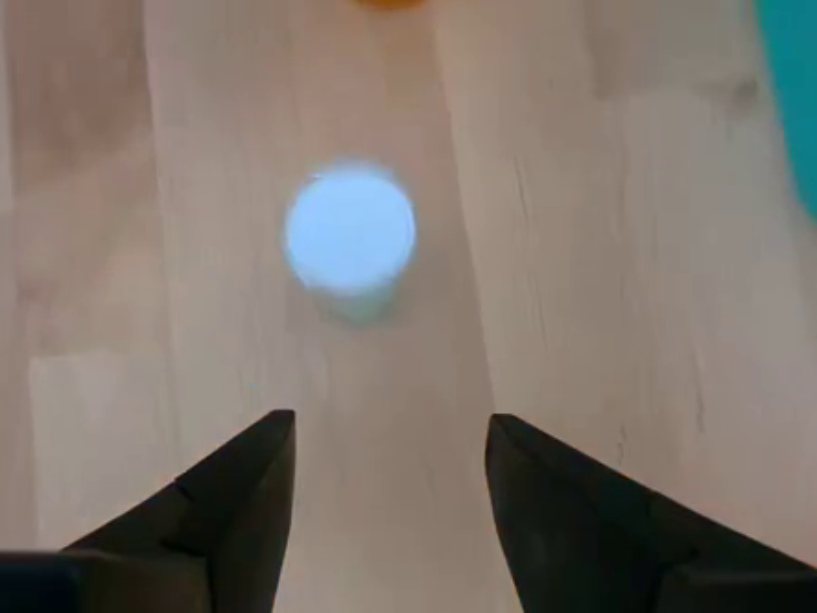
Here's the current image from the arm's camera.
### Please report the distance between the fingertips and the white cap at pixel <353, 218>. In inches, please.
Around 2 in.

